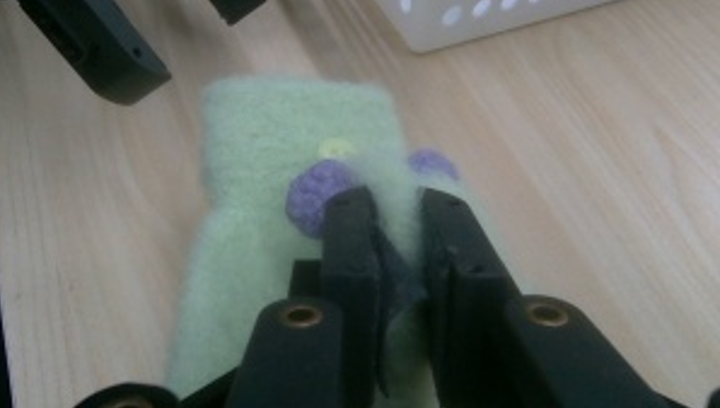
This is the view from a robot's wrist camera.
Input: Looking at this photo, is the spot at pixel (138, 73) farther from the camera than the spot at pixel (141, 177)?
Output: No.
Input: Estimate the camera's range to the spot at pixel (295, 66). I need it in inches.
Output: 8.8
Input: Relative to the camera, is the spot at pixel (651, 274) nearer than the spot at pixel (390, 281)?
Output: No.
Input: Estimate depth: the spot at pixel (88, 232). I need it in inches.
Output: 6.9
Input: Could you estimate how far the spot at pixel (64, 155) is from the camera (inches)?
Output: 7.5
